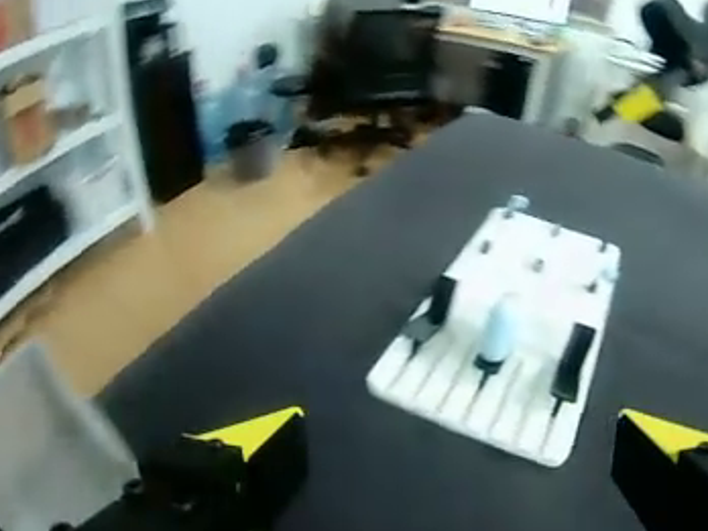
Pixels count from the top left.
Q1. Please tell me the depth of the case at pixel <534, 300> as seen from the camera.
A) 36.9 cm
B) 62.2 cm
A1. A)

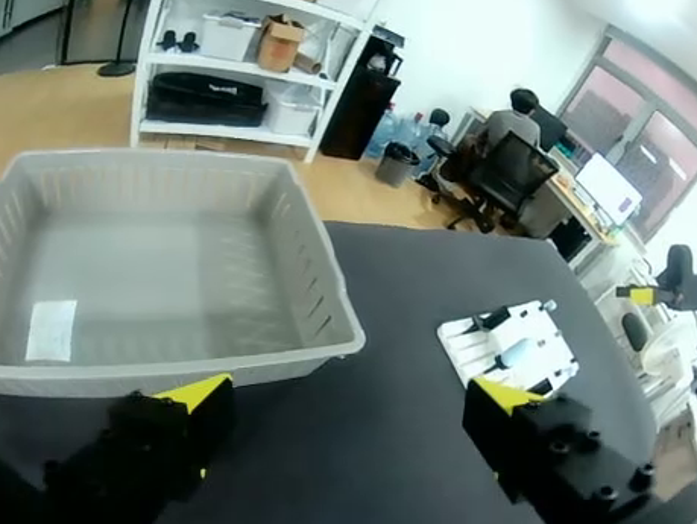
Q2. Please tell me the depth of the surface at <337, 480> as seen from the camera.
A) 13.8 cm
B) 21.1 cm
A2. B)

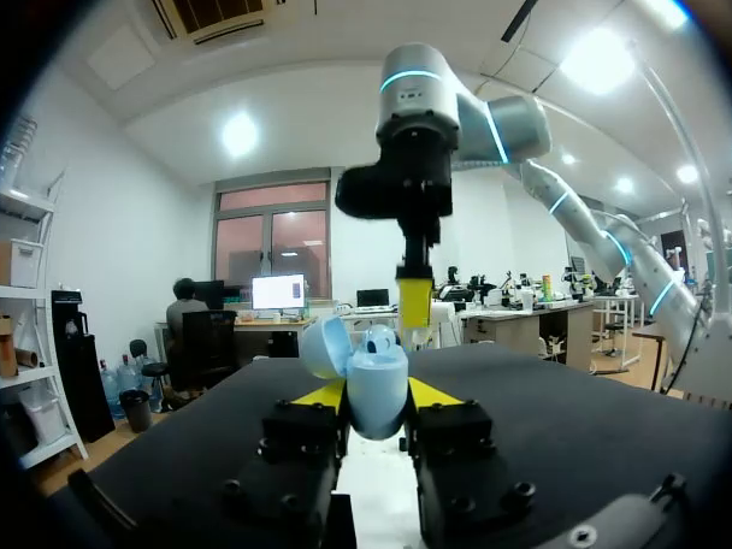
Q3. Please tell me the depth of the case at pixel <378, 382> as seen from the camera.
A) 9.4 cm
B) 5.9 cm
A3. A)

